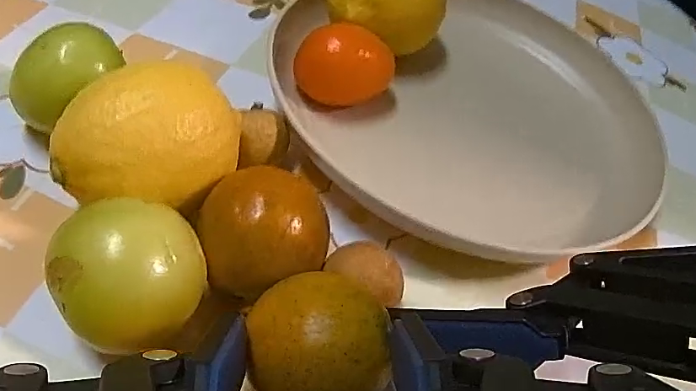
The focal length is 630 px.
- Against the cream plate at pixel (x=510, y=143), is the green fruit at pixel (x=66, y=56) positioned right or left in this shot?
= left
- Robot gripper fingers open to 10 cm: is the small orange at pixel (x=341, y=63) too wide to fit between them?
= nope
- To bring the small orange at pixel (x=341, y=63) over to the cream plate at pixel (x=510, y=143), does the robot need to move it down or up in the image?
= down
- Compared to the green fruit at pixel (x=66, y=56), does the small orange at pixel (x=341, y=63) lie to the left or the right in this wrist-camera image?
= right
